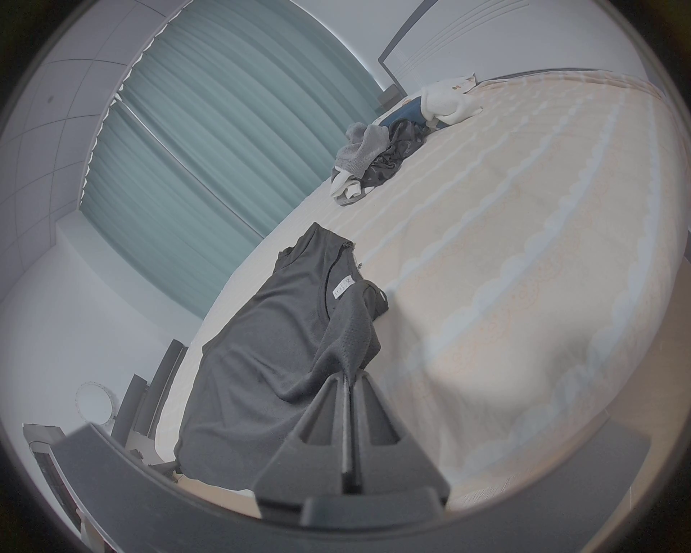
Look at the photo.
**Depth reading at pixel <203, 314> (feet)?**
7

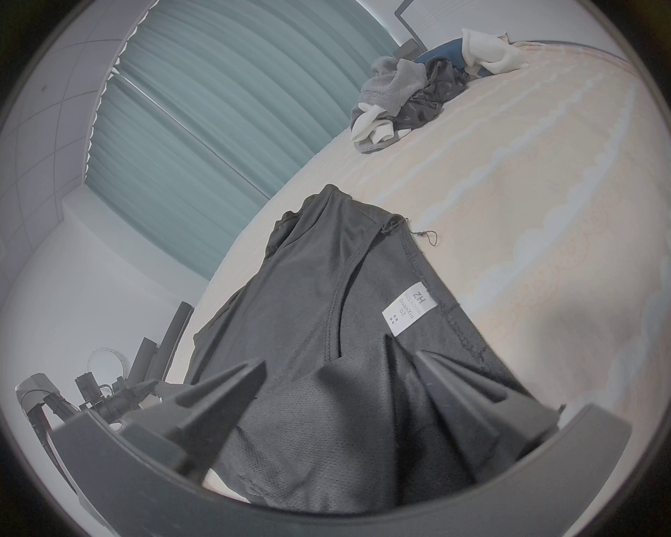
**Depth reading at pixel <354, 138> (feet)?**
1

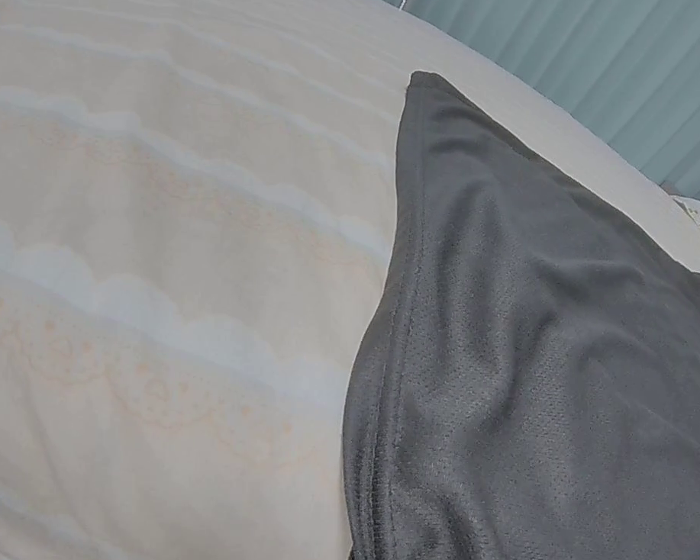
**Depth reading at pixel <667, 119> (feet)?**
5

